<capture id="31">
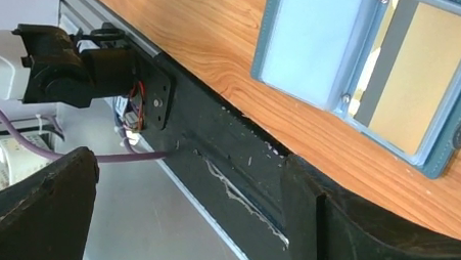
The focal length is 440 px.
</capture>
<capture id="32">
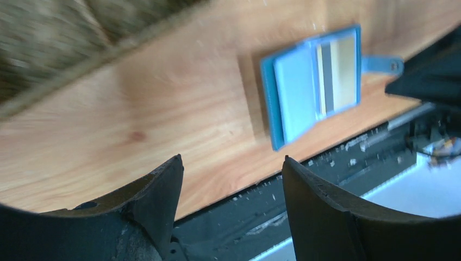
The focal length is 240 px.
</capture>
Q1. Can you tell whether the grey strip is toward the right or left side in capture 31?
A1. right

